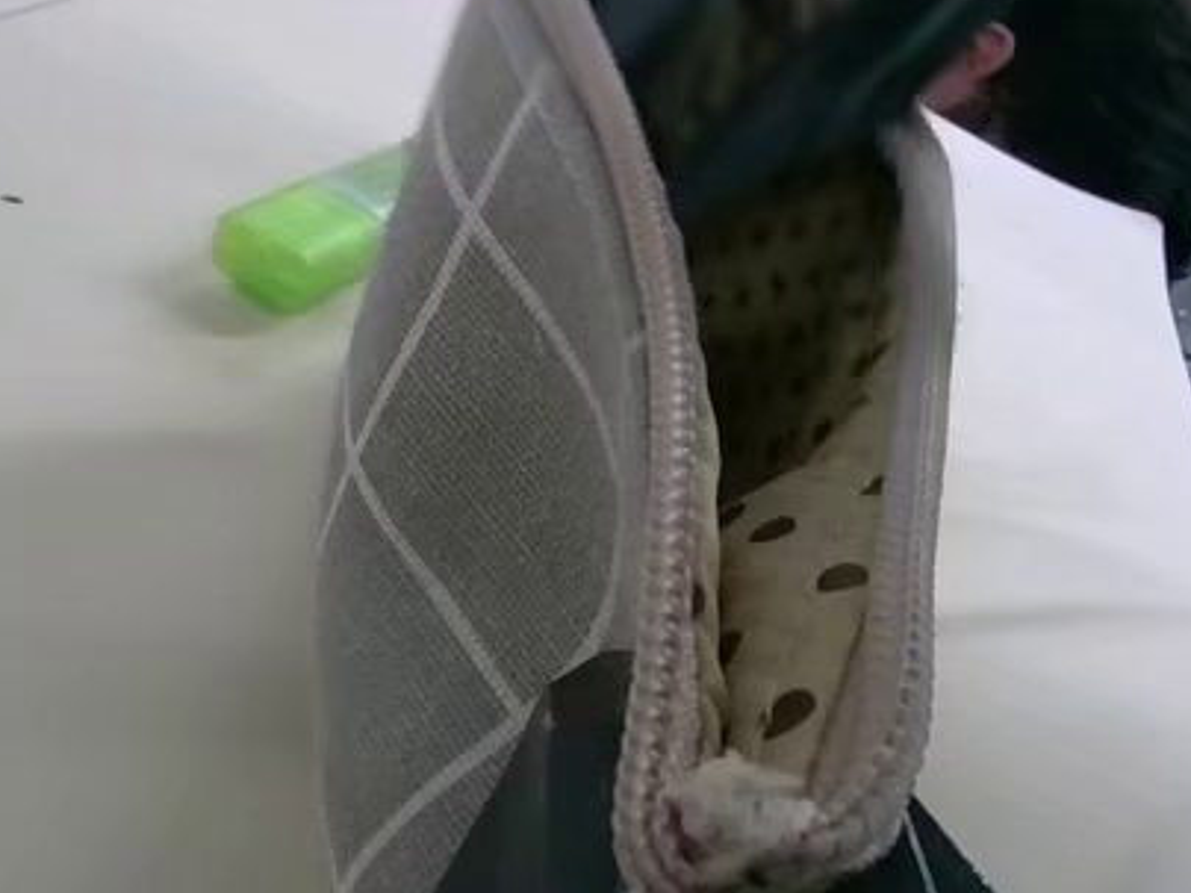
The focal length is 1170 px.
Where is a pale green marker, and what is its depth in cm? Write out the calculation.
Pixel: (313, 222)
Edge pixels: (302, 182), (344, 289)
Apparent size = sqrt((344 - 302)**2 + (289 - 182)**2) = 115 px
Actual size ~ 3.1 cm
Distance = focal length * actual size / apparent size = 1170 * 3.1 / 115 = 31.5 cm
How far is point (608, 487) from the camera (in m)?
0.102
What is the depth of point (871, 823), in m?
0.066
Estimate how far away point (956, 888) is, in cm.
6.7
